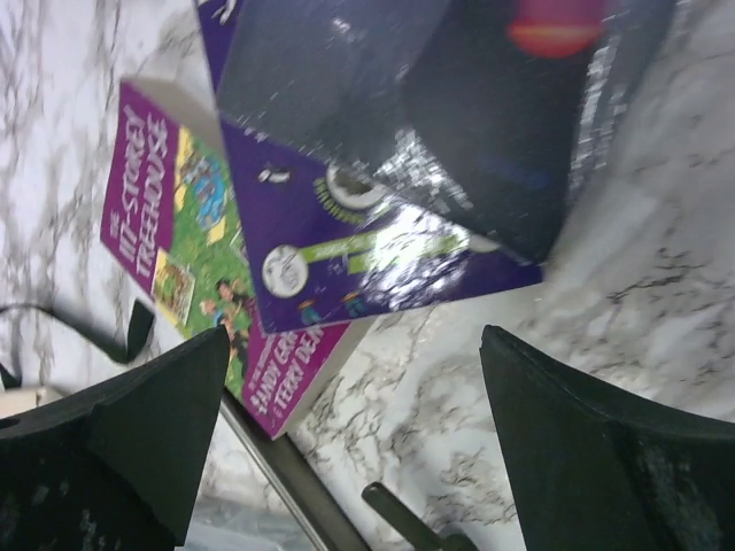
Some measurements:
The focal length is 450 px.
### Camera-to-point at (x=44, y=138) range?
382 millimetres

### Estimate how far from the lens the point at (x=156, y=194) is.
277 millimetres

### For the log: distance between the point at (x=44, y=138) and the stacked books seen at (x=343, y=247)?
344 millimetres

